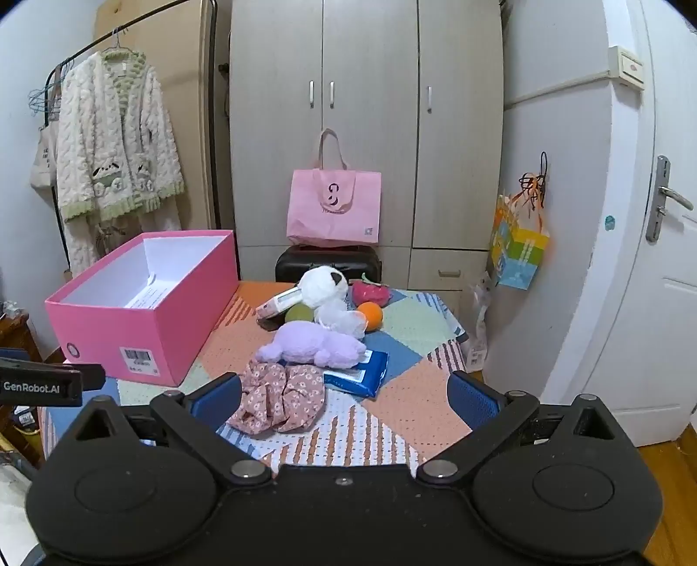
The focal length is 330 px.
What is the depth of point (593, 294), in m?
0.627
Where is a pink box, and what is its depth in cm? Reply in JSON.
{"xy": [141, 313], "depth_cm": 29.4}
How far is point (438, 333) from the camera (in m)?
0.471
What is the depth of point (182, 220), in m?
1.331
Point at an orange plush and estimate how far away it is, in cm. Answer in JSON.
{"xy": [376, 315], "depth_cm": 45.9}
